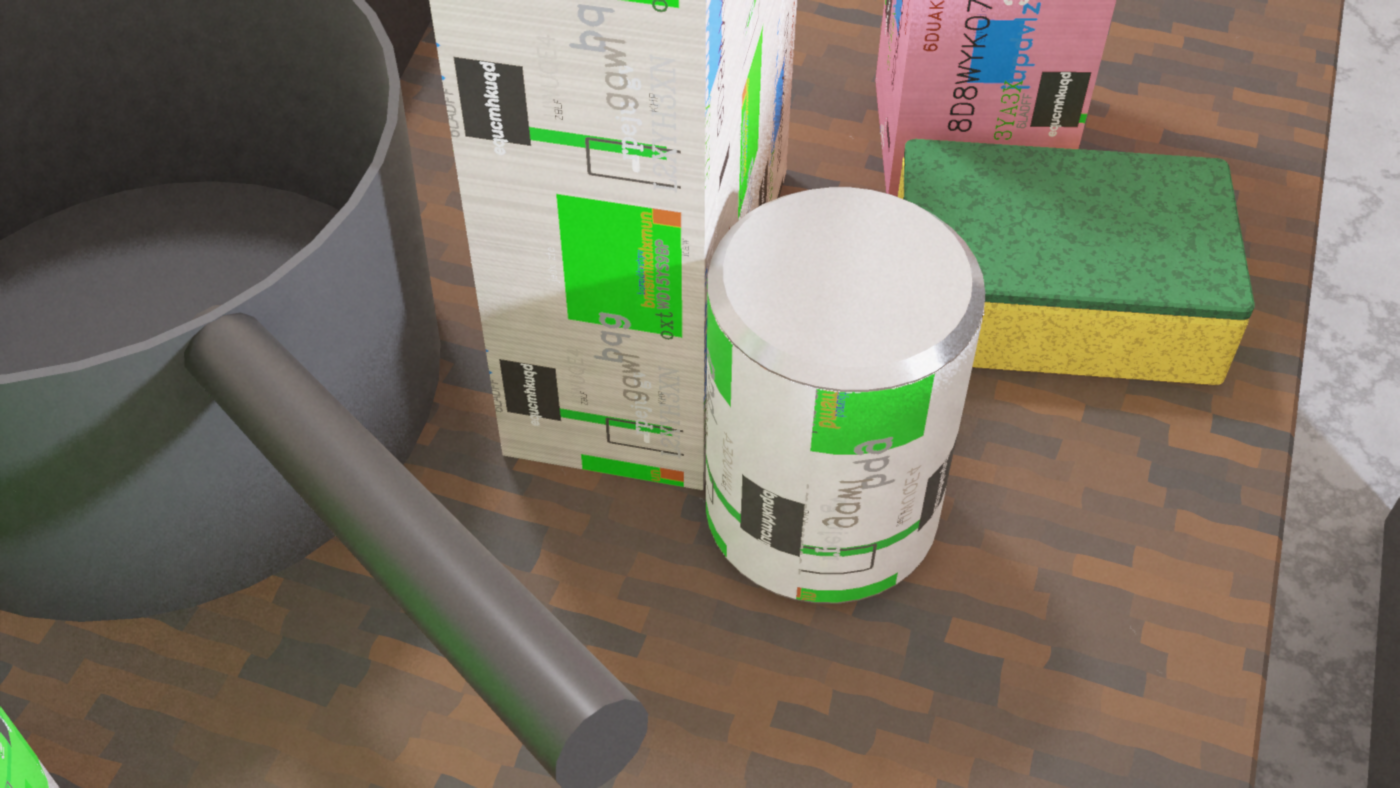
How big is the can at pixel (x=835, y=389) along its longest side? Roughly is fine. 5 inches
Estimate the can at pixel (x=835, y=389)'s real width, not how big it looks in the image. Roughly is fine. 3 inches
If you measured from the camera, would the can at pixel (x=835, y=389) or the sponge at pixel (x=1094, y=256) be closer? the can
